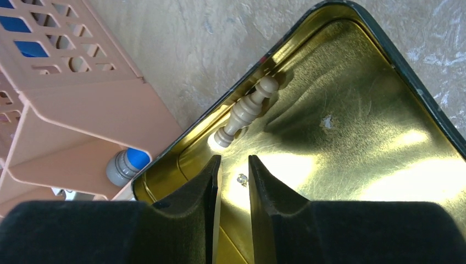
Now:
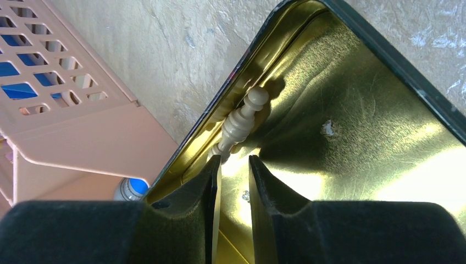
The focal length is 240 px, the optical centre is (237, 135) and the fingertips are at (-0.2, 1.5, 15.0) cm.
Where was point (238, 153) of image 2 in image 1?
[240, 136]
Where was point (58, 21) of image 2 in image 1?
out of view
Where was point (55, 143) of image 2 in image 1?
[66, 104]
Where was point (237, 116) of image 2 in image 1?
[248, 102]
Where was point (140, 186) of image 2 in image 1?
[138, 159]
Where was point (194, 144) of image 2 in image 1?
[199, 126]
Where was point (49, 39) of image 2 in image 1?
[60, 2]
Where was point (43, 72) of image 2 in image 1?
[54, 35]
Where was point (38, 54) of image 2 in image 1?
[49, 16]
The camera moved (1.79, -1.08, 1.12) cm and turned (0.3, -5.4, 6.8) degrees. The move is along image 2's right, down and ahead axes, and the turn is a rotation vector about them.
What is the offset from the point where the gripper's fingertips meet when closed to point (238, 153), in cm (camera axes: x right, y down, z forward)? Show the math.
Same point in image 1: (240, 136)
Lens distortion: small
With the camera's turn undone = (240, 136) rotated by (-0.3, 5.4, -6.8) degrees = (263, 136)
Parallax in x = 263 - 238 = 25 px
Pixels from centre = 263 - 237 = 26 px
Depth = (focal length * move right - pixels from centre * move ahead) / parallax = (240 * 1.79 - 26 * 1.12) / 25 = (429.6 - 29.12) / 25 = 400.48 / 25 = 16.0 cm
Right of the camera = (x - centre x) * depth / focal length = (238 - 237) * 16.0 / 240 = 0.1 cm
Down from the camera = (y - centre y) * depth / focal length = (153 - 135) * 16.0 / 240 = 1.2 cm
Offset = (right, down, depth) - fingertips = (0.1, 1.2, 16.0) - (-0.2, 1.5, 15.0) = (0.3, -0.3, 1.0) cm
Between the fingers? maybe
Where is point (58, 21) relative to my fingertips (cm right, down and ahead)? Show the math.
Same point in image 1: out of view, so can't triangulate
Depth ~ 20.8 cm
Right of the camera ~ -15.8 cm
Down from the camera ~ -10.1 cm
Offset = (right, down, depth) - fingertips = (-15.8, -10.1, 20.8) - (-0.2, 1.5, 15.0) = (-15.6, -11.6, 5.8) cm
Between the fingers? no
